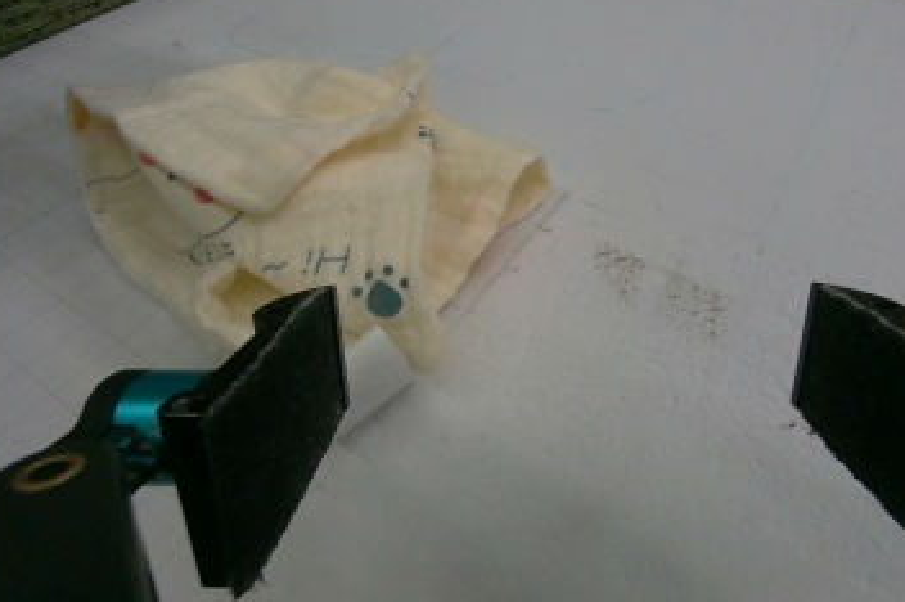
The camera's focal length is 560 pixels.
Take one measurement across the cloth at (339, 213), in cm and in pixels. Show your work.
True size ≈ 17.4 cm
Edge pixels: (92, 217), (529, 210)
Size in pixels = sqrt((529 - 92)^2 + (217 - 210)^2) = 437 px
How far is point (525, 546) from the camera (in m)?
0.139
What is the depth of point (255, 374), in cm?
7.3
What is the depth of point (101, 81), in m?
0.326
